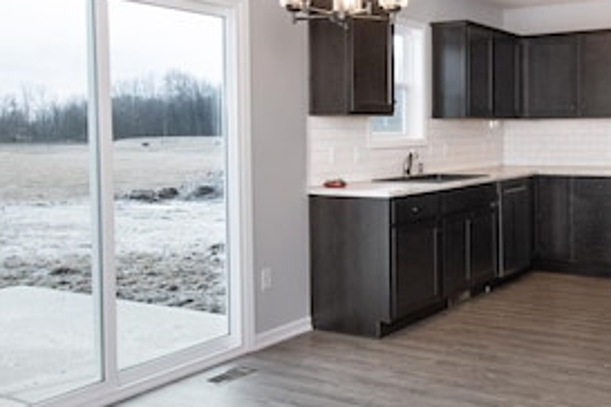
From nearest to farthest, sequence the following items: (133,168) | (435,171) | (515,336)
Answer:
1. (133,168)
2. (515,336)
3. (435,171)

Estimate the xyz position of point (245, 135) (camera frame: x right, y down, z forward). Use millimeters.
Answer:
(-339, -399, 4671)

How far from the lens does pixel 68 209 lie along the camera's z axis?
3.90m

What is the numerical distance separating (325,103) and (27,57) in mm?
2023

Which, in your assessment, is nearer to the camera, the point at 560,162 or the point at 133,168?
the point at 133,168

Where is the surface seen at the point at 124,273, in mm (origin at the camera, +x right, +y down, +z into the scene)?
(-919, 363, 4204)

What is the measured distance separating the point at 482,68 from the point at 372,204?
2522mm

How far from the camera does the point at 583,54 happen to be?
23.6 ft

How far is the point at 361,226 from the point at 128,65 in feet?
5.79

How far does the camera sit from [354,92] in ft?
16.8

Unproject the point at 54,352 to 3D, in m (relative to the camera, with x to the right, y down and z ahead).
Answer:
(-1.17, 0.71, 3.91)

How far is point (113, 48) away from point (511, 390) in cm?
265

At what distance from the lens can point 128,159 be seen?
4.16 m

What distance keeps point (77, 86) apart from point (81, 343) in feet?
4.10

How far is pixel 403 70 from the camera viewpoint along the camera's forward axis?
6594mm

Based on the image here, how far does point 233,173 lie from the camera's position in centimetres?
470

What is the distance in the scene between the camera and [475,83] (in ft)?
22.2

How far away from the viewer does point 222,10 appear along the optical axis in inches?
181

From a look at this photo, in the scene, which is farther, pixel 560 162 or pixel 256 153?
pixel 560 162

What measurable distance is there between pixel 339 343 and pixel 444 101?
2.72m

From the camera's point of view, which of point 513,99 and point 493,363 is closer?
point 493,363

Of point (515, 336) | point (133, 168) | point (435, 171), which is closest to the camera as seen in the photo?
point (133, 168)

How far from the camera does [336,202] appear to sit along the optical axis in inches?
203
